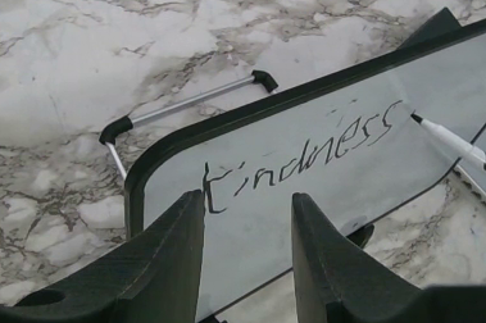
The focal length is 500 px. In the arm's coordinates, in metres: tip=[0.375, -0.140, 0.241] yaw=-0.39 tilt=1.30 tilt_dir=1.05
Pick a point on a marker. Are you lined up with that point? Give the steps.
Marker: pixel (452, 140)
Spot straight below the gripper: (119, 285)
Error right in the image ≈ 0.144 m
Error up in the image ≈ 0.066 m
Image right, in the arm's axes = (cos(yaw), sin(yaw)) = (cos(-0.39), sin(-0.39)) = (0.925, -0.380)
Image up, in the arm's axes = (-sin(yaw), cos(yaw)) = (0.380, 0.925)
Move = error right · image right + error up · image up = 0.144 · (0.925, -0.380) + 0.066 · (0.380, 0.925) = (0.158, 0.006) m
Target = tip + move = (0.375, -0.140) + (0.158, 0.006) = (0.533, -0.134) m
Distance to move = √(0.158² + 0.006²) = 0.158 m
Lined up (within 0.02 m)? 0.158 ≥ 0.02, so no
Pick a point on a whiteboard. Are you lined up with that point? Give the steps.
Whiteboard: pixel (337, 140)
Spot straight below the gripper: (119, 285)
Error right in the image ≈ 0.067 m
Error up in the image ≈ 0.051 m
Image right, in the arm's axes = (cos(yaw), sin(yaw)) = (cos(-0.39), sin(-0.39)) = (0.925, -0.380)
Image up, in the arm's axes = (-sin(yaw), cos(yaw)) = (0.380, 0.925)
Move = error right · image right + error up · image up = 0.067 · (0.925, -0.380) + 0.051 · (0.380, 0.925) = (0.081, 0.022) m
Target = tip + move = (0.375, -0.140) + (0.081, 0.022) = (0.456, -0.118) m
Distance to move = √(0.081² + 0.022²) = 0.084 m
Lined up (within 0.02 m)? 0.084 ≥ 0.02, so no
